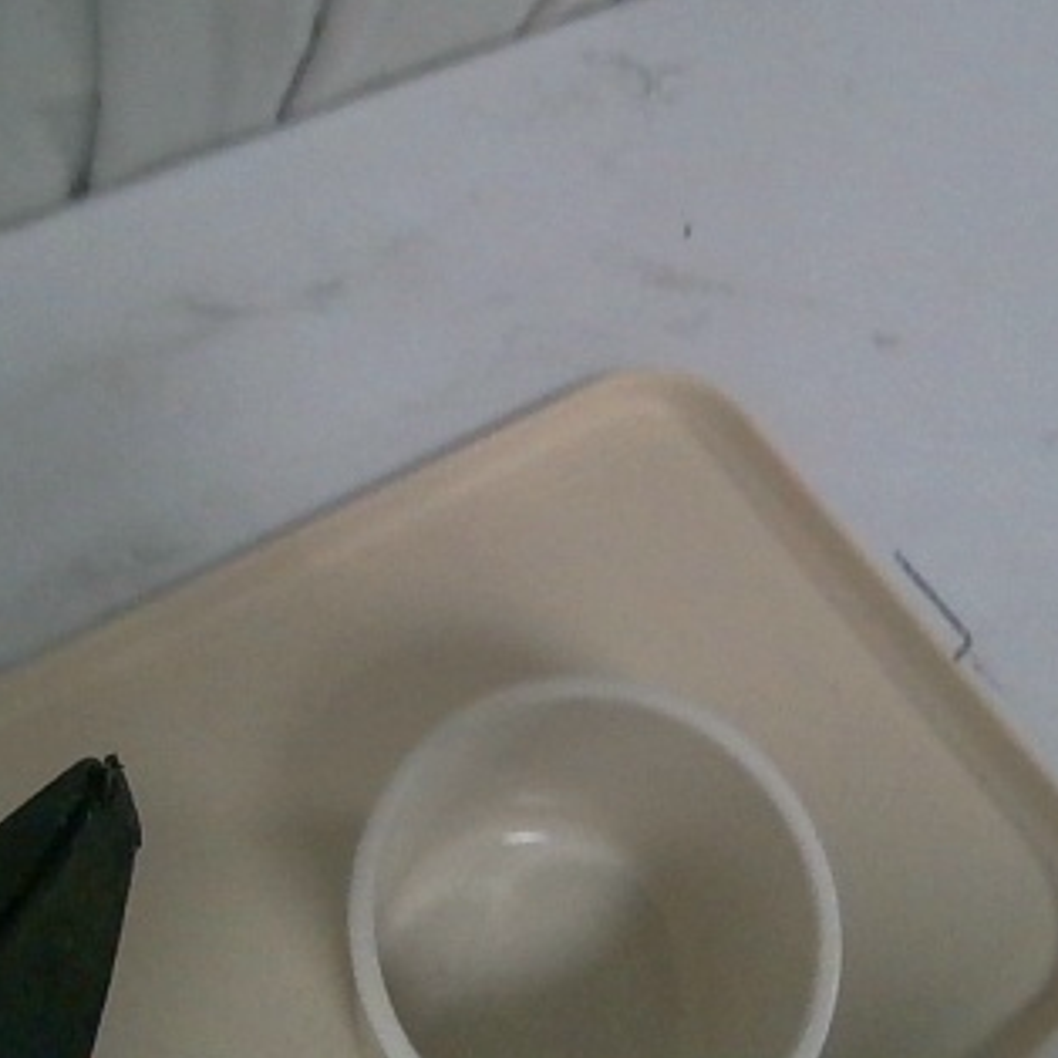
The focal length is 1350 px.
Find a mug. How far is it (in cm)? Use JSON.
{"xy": [591, 891], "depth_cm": 33.5}
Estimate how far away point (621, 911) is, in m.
0.333
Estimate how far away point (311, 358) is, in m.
0.411
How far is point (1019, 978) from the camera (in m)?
0.340
